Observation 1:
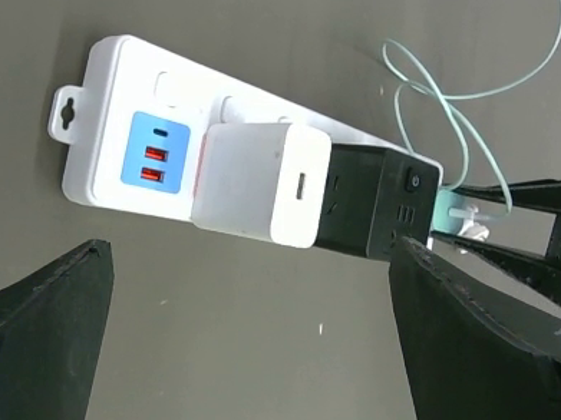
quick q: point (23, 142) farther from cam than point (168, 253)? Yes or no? No.
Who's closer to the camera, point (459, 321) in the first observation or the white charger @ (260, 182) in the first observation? Point (459, 321) in the first observation.
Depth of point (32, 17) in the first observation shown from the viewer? Around 23.9 cm.
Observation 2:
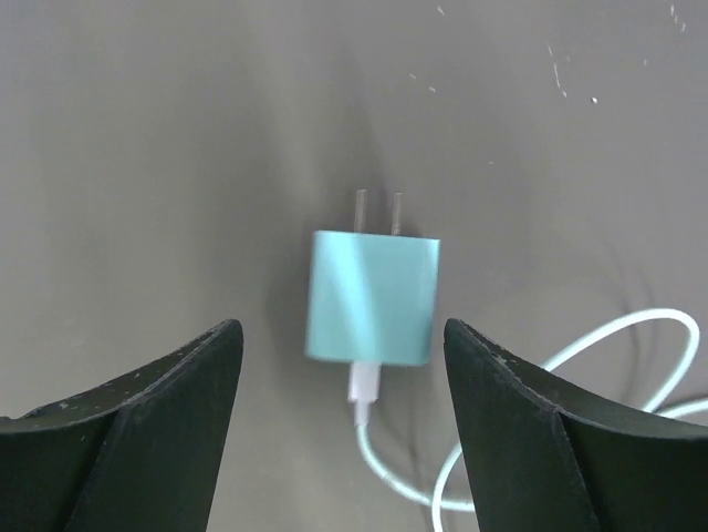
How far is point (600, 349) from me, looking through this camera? Around 17.1 cm.
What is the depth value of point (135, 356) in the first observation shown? Around 29.9 cm.
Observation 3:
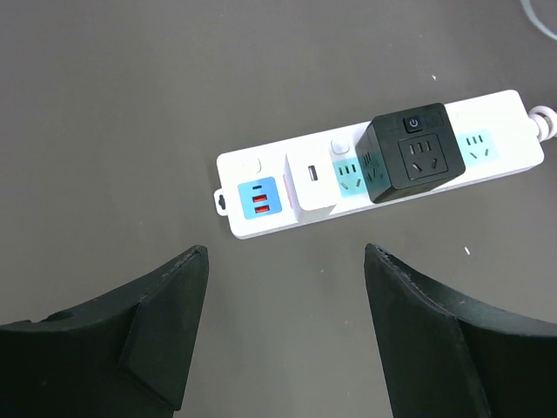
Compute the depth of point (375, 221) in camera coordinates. Around 33.2 cm.
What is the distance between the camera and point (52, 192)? Around 33.6 cm.
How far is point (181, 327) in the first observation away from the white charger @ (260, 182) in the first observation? Around 11.6 cm.
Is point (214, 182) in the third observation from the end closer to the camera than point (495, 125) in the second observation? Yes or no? No.
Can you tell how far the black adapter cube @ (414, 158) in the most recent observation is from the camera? Around 25.1 cm.
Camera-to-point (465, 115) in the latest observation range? Around 32.2 cm.
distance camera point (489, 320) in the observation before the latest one Around 16.8 cm.
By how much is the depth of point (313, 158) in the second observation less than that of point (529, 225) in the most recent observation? 17.1 cm.
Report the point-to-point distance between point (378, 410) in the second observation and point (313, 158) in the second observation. Around 10.0 cm.
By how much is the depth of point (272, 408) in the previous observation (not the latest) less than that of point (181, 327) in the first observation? 15.1 cm.
